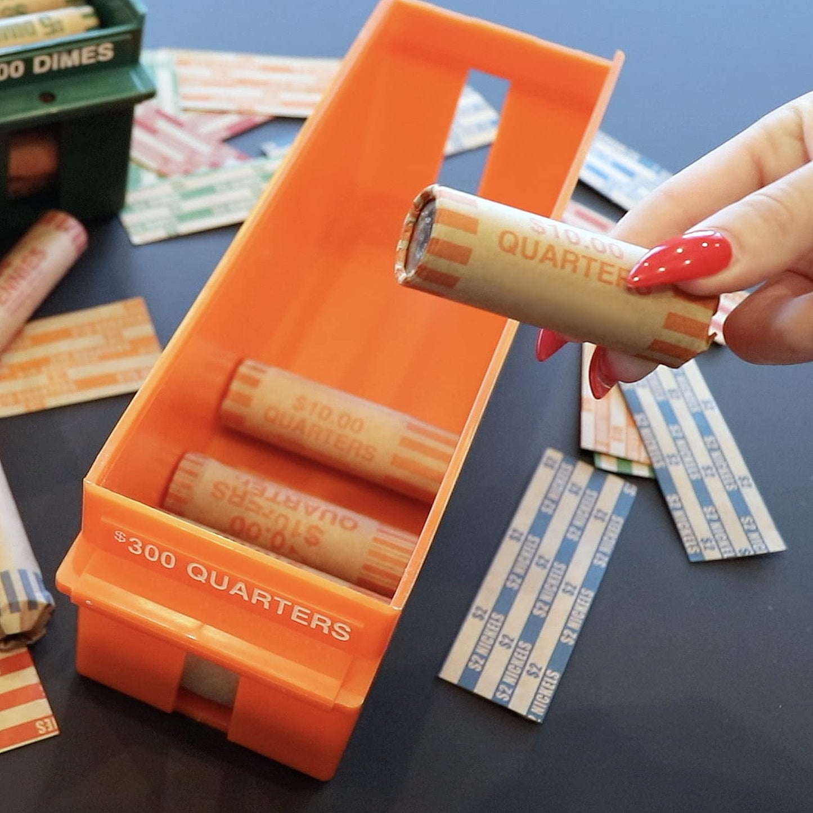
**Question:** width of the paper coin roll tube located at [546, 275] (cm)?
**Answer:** From the image, the width of the paper coin roll tube located at [546, 275] is estimated at 2.2 cm.

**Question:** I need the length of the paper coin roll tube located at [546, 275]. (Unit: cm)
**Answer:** Judging from the image, the paper coin roll tube located at [546, 275] is about 7.0 cm long.

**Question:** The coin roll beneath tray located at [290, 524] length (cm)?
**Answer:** At its longest, the coin roll beneath tray located at [290, 524] measures roughly 6.4 cm.

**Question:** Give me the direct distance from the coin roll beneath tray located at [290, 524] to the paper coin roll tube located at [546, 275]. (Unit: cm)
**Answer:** The vector from the coin roll beneath tray located at [290, 524] to the paper coin roll tube located at [546, 275] has a length of 10.7 cm.

